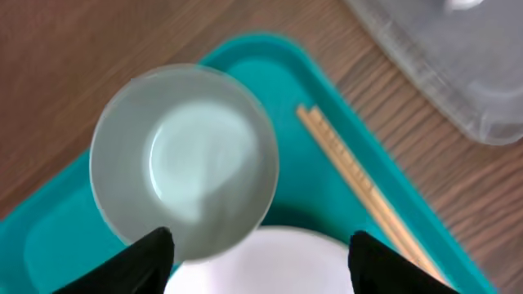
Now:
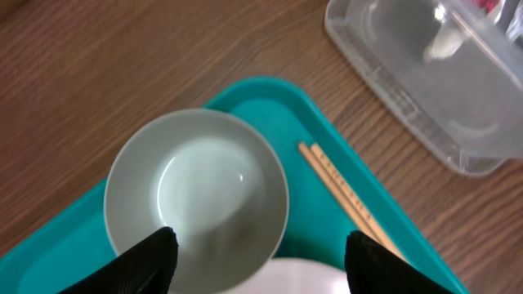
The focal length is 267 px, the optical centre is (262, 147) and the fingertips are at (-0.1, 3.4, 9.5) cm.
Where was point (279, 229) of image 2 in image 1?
[269, 197]
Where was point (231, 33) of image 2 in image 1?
out of view
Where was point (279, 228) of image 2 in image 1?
[268, 195]
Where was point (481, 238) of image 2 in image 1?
[500, 213]
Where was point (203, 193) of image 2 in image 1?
[197, 161]
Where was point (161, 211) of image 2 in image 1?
[154, 178]
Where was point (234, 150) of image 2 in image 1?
[228, 117]
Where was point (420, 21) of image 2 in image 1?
out of view
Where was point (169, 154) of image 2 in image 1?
[161, 121]
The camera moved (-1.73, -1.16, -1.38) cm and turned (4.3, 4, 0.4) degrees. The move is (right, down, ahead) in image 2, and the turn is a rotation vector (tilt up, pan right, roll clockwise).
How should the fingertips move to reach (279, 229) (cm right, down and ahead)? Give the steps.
In image 1: (269, 197)
Lens distortion: small
Without the rotation = (269, 197) rotated by (-4.3, -4, -0.4) degrees = (251, 218)
Disparity in x = 251 - 279 = -28 px
Pixels from centre = 251 - 262 = -11 px
Depth = (focal length * move right - pixels from centre * move ahead) / disparity = (267 * (-1.73) - (-11) * (-1.38)) / (-28) = (-461.91 - 15.18) / (-28) = -477.09 / (-28) = 17.0 cm
Right of the camera = (x - centre x) * depth / focal length = (279 - 262) * 17.0 / 267 = 1.1 cm
Down from the camera = (y - centre y) * depth / focal length = (229 - 147) * 17.0 / 267 = 5.2 cm
Offset = (right, down, depth) - fingertips = (1.1, 5.2, 17.0) - (-0.1, 3.4, 9.5) = (1.2, 1.8, 7.5) cm
Between the fingers? no
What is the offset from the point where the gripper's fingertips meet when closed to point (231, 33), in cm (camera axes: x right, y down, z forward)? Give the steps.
In image 1: out of view, so can't triangulate
Depth ~ 23.6 cm
Right of the camera = (x - centre x) * depth / focal length = (231 - 262) * 23.6 / 267 = -2.7 cm
Down from the camera = (y - centre y) * depth / focal length = (33 - 147) * 23.6 / 267 = -10.1 cm
Offset = (right, down, depth) - fingertips = (-2.7, -10.1, 23.6) - (-0.1, 3.4, 9.5) = (-2.6, -13.5, 14.1) cm
Between the fingers? no
